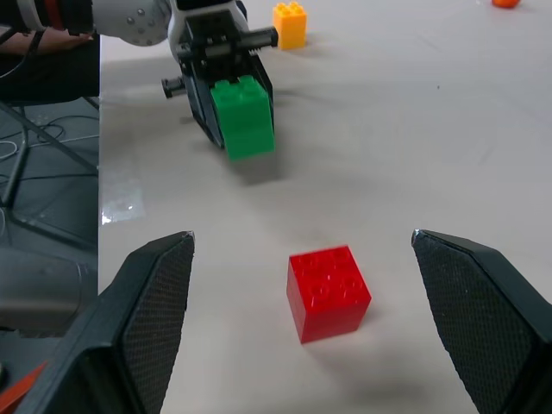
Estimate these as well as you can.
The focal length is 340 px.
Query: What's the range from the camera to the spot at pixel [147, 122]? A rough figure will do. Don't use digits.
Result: Twenty-nine centimetres
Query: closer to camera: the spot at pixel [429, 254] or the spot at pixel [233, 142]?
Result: The spot at pixel [429, 254]
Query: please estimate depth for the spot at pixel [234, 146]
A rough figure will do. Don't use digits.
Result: Twenty-one centimetres
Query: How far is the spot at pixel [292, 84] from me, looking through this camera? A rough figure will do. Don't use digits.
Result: Thirty-four centimetres
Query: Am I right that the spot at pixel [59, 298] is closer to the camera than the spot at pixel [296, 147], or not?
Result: No
